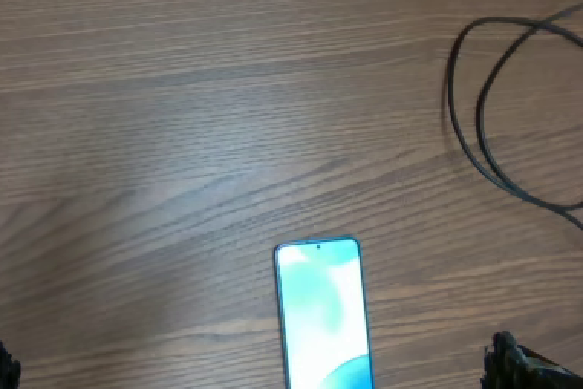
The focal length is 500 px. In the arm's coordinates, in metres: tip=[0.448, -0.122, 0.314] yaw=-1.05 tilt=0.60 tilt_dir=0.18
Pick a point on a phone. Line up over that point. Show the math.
Phone: pixel (319, 264)
Spot straight below the gripper: (161, 270)
Error right in the image: about 0.132 m
Error up in the image: about 0.006 m
Image right, in the arm's axes = (cos(yaw), sin(yaw)) = (cos(-1.05), sin(-1.05)) = (0.498, -0.867)
Image up, in the arm's axes = (-sin(yaw), cos(yaw)) = (0.867, 0.498)
Move = error right * image right + error up * image up = 0.132 * (0.498, -0.867) + 0.006 * (0.867, 0.498) = (0.071, -0.111) m
New position = tip + move = (0.448, -0.122) + (0.071, -0.111) = (0.519, -0.233) m
Length of the move = sqrt(0.071^2 + (-0.111)^2) = 0.132 m
Lined up already (within 0.02 m)? 0.132 >= 0.02, so no
